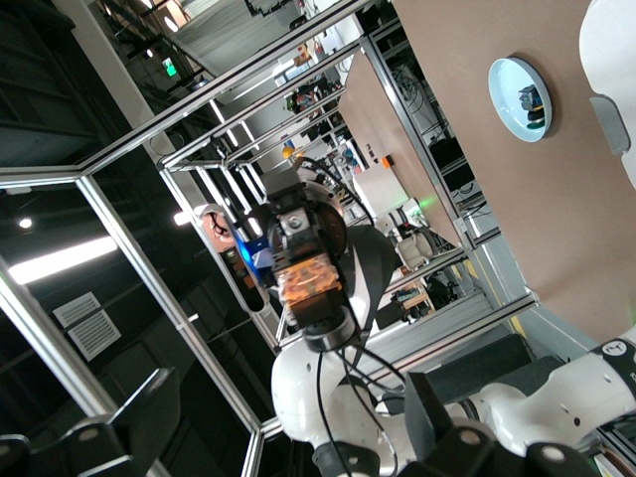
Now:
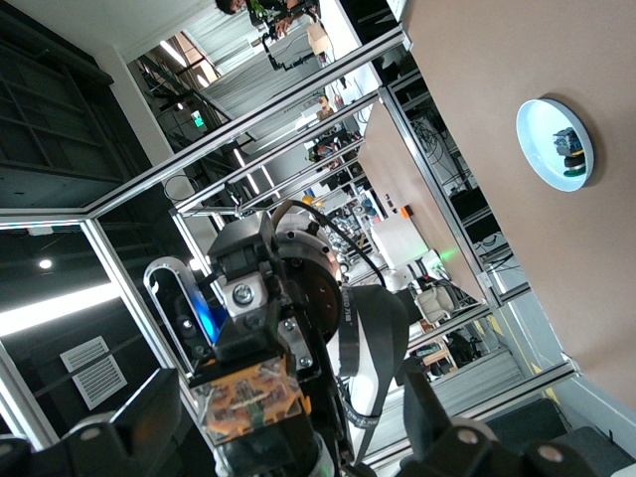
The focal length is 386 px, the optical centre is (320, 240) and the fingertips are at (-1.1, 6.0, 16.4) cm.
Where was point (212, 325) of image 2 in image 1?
[248, 253]
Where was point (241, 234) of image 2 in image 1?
[289, 182]
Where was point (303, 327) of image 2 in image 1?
[323, 247]
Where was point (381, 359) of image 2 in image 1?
[372, 282]
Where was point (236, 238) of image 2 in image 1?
[285, 186]
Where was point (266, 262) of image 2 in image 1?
[304, 202]
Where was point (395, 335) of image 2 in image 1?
[383, 263]
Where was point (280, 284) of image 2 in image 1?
[314, 216]
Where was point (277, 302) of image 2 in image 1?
[315, 226]
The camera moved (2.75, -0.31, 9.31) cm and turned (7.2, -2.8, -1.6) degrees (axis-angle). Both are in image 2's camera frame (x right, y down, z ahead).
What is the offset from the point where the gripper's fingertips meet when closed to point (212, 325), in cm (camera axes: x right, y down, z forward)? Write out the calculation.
In image 1: (248, 253)
Lens distortion: small
With the camera's turn undone = (248, 253) rotated by (-7.2, 2.8, 1.6) degrees = (266, 300)
Parallax in x = 266 - 212 = 54 px
Pixels from centre = 266 - 320 = -54 px
Depth = (focal length * move right - pixels from centre * move ahead) / parallax = (386 * 2.75 - (-54) * 9.31) / 54 = (1061.5 - (-502.74)) / 54 = 1564.24 / 54 = 29.0 cm
Right of the camera = (x - centre x) * depth / focal length = (212 - 320) * 29.0 / 386 = -8.1 cm
Down from the camera = (y - centre y) * depth / focal length = (325 - 240) * 29.0 / 386 = 6.4 cm
Offset = (right, down, depth) - fingertips = (-8.1, 6.4, 29.0) - (-1.1, 6.0, 16.4) = (-7.0, 0.4, 12.6) cm
Between the fingers? no
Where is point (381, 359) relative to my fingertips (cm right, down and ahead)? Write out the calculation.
In image 1: (372, 282)
Lens distortion: small
With the camera's turn undone = (372, 282) rotated by (-7.2, 2.8, 1.6) degrees = (391, 334)
Parallax in y = 334 - 359 = -25 px
Pixels from centre = 334 - 240 = 94 px
Depth = (focal length * move down - pixels from centre * move ahead) / parallax = (386 * (-0.31) - 94 * 9.31) / (-25) = (-119.66 - 875.14) / (-25) = -994.8 / (-25) = 39.8 cm
Right of the camera = (x - centre x) * depth / focal length = (381 - 320) * 39.8 / 386 = 6.3 cm
Down from the camera = (y - centre y) * depth / focal length = (359 - 240) * 39.8 / 386 = 12.3 cm
Offset = (right, down, depth) - fingertips = (6.3, 12.3, 39.8) - (-1.1, 6.0, 16.4) = (7.4, 6.3, 23.4) cm
Between the fingers? no
